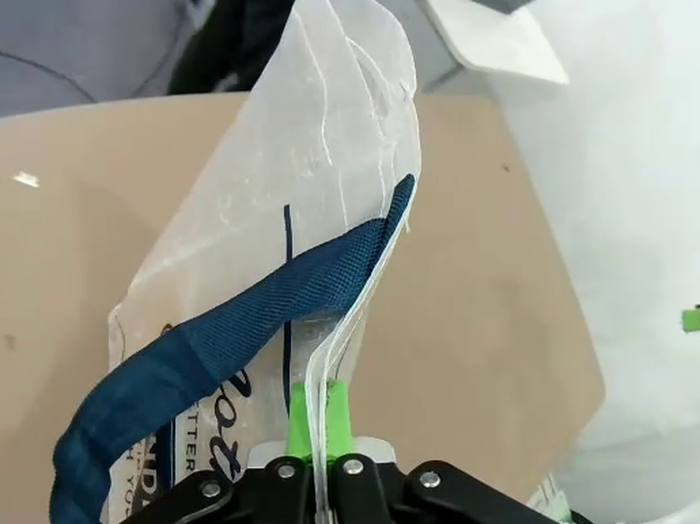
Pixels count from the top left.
how far away is the surface at column 2, row 95 from the camera in this shot
Measure in cm. No need to be exact. Write numbers in words.
one hundred eleven centimetres
Tell me if the navy strap located at column 223, row 341 is beyond 30 centimetres from the camera. It may not be in the frame, in which case answer "NOT_FOUND".
no
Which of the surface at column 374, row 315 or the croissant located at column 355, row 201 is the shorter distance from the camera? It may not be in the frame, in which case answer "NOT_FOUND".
NOT_FOUND
